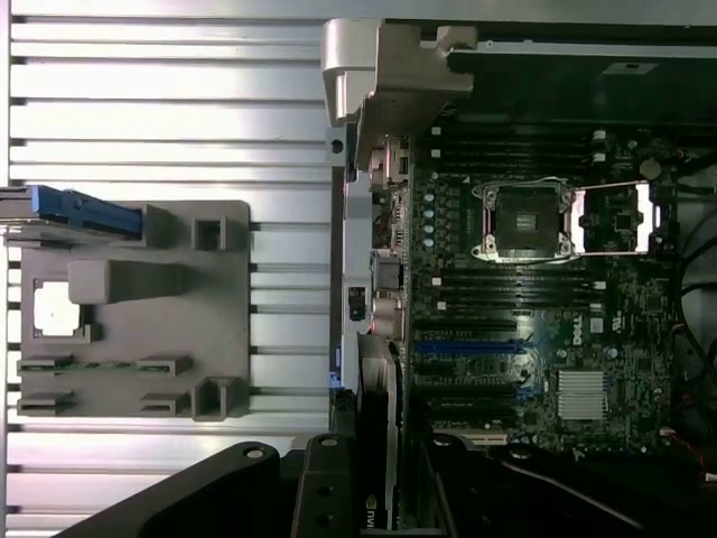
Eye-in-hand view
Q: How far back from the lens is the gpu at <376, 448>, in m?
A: 0.128 m
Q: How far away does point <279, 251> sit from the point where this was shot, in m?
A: 0.427 m
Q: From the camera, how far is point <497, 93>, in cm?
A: 33.5 cm
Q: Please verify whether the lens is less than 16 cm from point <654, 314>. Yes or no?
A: no
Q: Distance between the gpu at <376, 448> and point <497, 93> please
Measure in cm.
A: 29.8 cm
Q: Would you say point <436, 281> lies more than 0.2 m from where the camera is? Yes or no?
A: yes
